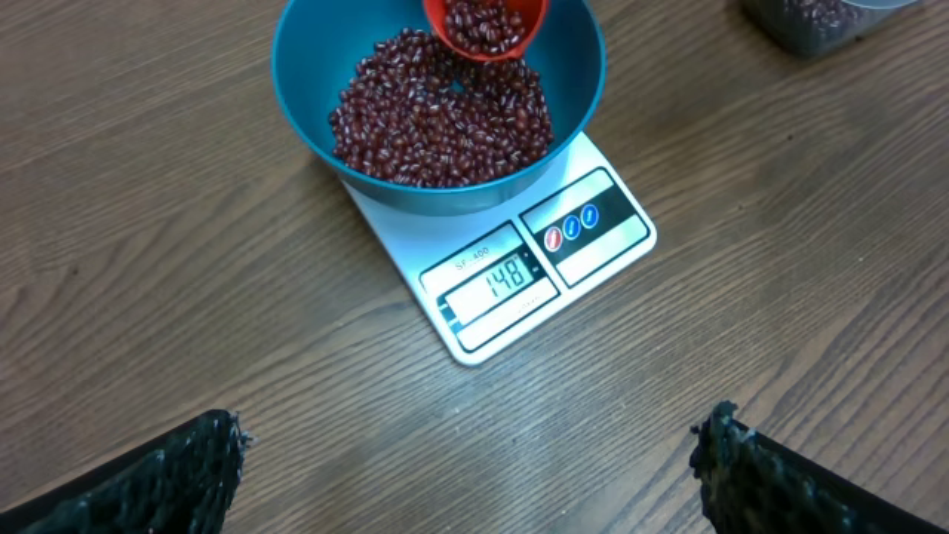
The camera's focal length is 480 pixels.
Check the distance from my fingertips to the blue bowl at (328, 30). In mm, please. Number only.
257

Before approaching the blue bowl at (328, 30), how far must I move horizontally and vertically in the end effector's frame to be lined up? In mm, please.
left 84, up 74

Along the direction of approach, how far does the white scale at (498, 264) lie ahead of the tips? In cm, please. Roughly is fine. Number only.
19

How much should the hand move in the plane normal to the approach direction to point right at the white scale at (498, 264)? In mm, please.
right 14, down 54

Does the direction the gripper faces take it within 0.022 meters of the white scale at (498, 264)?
no

